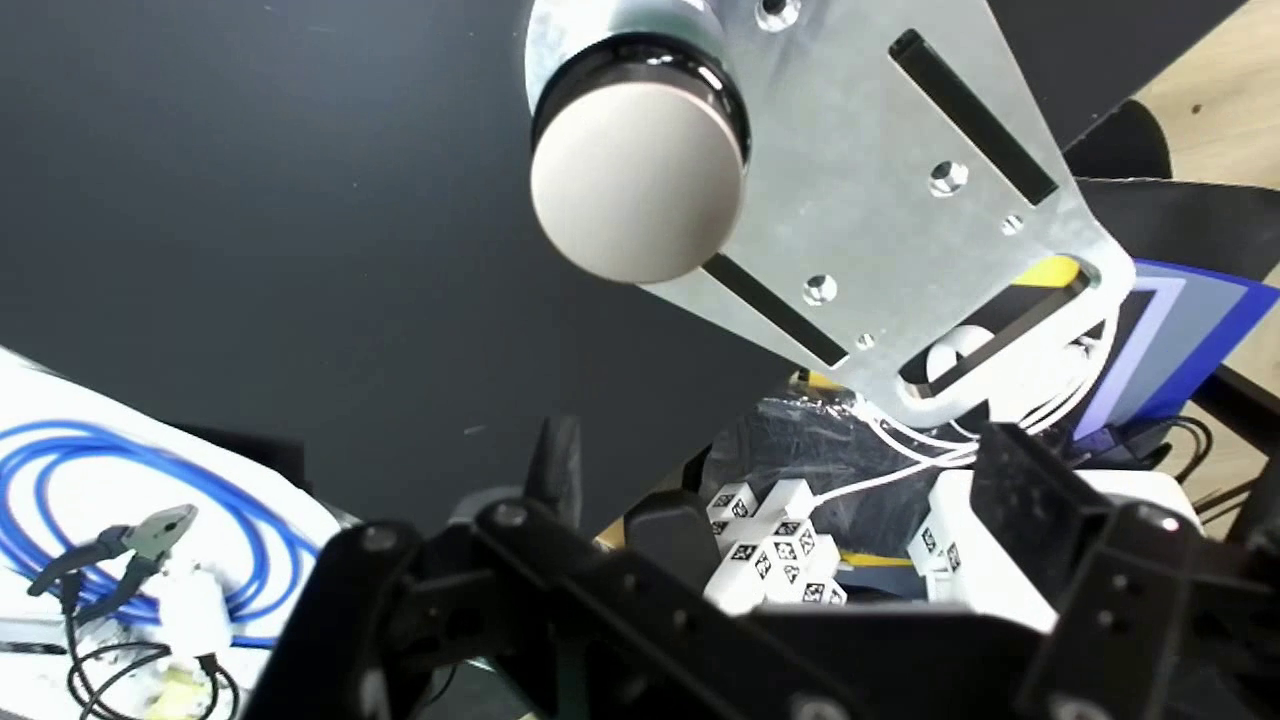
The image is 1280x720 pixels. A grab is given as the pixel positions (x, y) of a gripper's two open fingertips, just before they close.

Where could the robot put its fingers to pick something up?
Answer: [[141, 615], [256, 622]]

